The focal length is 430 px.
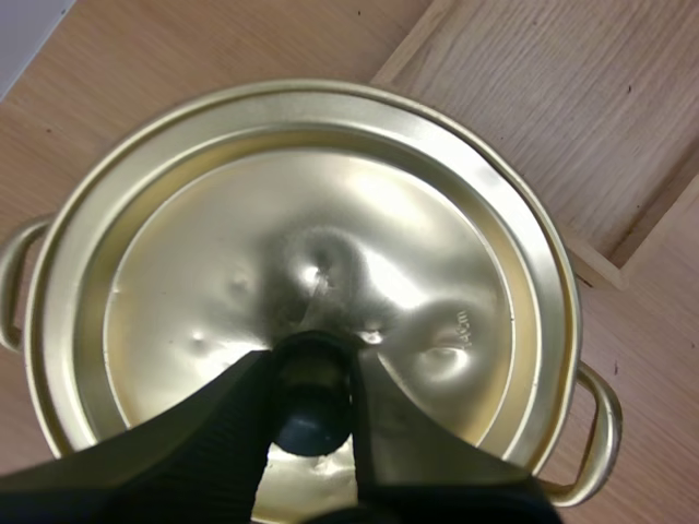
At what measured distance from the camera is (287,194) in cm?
12.7

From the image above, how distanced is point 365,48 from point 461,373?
17.2cm

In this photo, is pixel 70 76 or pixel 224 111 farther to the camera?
pixel 70 76

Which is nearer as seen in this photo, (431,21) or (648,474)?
(431,21)

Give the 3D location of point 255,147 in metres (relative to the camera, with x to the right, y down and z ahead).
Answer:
(-0.030, -0.032, 0.123)

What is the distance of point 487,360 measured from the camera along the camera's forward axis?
0.140 meters

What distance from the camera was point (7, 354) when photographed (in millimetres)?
223

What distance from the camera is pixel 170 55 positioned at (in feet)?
0.715

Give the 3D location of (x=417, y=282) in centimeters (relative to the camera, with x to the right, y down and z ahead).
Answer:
(1.9, 0.7, 13.4)

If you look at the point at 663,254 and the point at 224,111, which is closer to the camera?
the point at 224,111

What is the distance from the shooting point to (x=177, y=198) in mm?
124

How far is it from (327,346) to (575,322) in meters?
0.077

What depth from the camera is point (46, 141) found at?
218 mm

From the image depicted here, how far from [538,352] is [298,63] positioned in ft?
0.591

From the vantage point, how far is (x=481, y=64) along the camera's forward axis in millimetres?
215

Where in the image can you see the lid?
[329,240]

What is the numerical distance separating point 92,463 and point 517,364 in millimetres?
121

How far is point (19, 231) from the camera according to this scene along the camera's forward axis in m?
0.134
